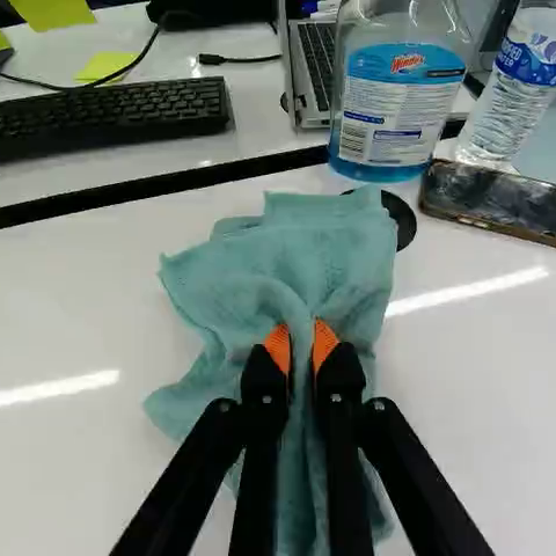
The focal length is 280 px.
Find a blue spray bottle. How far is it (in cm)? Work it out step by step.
Position in the image: (388, 105)
Edges: (333, 87), (457, 94)
Span in pixels = √((457 - 333)² + (94 - 87)²) = 124 px
True span ≈ 10.5 cm
Distance from the camera = focal length · true span / span in pixels = 280 · 10.5 / 124 = 23.7 cm
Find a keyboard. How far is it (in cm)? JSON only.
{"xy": [79, 112], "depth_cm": 31.9}
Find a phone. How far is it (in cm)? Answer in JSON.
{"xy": [509, 207], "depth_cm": 27.1}
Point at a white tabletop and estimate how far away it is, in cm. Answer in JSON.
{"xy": [57, 314], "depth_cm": 22.9}
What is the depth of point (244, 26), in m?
0.505
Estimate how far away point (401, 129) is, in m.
0.250
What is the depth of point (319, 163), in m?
0.336
